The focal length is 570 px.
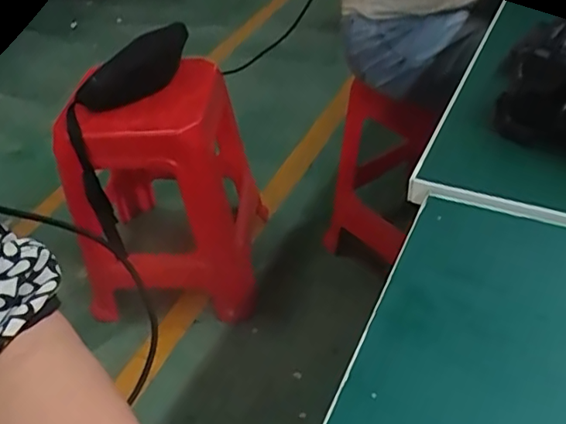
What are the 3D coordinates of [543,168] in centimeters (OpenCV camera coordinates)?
(20.1, -3.4, 44.3)

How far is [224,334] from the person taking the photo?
1229 millimetres

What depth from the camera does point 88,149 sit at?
1.041 metres

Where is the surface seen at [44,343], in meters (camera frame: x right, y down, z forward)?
(-0.122, 0.067, 0.292)

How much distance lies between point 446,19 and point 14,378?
808 mm

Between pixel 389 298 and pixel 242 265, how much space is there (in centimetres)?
94.6

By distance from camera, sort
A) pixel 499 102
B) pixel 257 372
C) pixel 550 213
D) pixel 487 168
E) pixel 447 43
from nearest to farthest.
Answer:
pixel 550 213 → pixel 499 102 → pixel 487 168 → pixel 447 43 → pixel 257 372

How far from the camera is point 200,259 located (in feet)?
3.608

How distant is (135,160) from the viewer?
3.505 ft

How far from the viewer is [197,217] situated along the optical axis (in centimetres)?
110.5

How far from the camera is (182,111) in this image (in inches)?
41.64

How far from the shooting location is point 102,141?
1.028 meters

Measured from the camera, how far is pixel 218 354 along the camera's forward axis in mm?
1211

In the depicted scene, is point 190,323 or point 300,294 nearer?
point 190,323

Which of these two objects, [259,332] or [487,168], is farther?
[259,332]

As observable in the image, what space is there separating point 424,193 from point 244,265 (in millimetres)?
885

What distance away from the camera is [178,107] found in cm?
106.5

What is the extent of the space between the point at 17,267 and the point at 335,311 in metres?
1.047

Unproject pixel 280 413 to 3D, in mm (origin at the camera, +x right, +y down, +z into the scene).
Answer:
(-5, 386, 1096)

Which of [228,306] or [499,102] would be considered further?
[228,306]

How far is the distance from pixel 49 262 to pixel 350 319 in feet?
3.342

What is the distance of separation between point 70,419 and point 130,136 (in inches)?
32.60

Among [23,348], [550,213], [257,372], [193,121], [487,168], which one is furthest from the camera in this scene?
[257,372]
